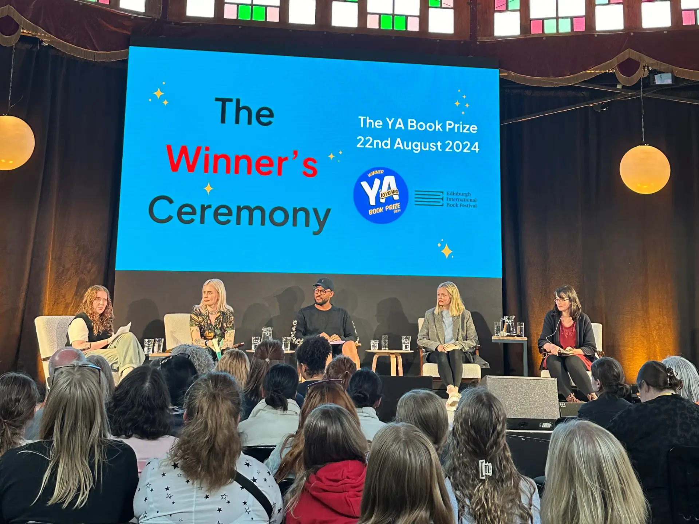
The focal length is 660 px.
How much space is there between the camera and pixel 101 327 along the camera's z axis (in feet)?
16.9

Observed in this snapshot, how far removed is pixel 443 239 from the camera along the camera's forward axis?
21.2 ft

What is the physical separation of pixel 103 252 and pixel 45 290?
2.02ft

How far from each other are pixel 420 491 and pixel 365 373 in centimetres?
146

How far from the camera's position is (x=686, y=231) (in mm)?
7008

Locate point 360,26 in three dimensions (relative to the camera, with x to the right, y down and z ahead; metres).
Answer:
(0.11, -2.40, 6.75)

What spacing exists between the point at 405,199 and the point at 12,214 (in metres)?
3.65

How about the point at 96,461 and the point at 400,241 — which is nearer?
the point at 96,461

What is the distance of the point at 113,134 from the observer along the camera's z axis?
6.41 metres

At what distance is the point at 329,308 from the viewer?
19.2 ft

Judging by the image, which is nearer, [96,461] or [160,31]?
[96,461]

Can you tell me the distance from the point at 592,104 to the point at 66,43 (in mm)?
5173

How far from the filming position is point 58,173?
20.5ft

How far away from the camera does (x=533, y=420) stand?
335cm

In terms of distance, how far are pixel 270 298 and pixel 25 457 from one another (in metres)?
4.55

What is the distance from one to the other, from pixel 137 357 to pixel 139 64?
2.82 meters

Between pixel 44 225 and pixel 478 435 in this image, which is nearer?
pixel 478 435

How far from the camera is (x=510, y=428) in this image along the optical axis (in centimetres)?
335

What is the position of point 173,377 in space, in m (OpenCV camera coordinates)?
(-0.81, 0.53, 3.04)

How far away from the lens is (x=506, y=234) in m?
7.00

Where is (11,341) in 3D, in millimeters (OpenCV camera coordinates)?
(-3042, 720, 5980)
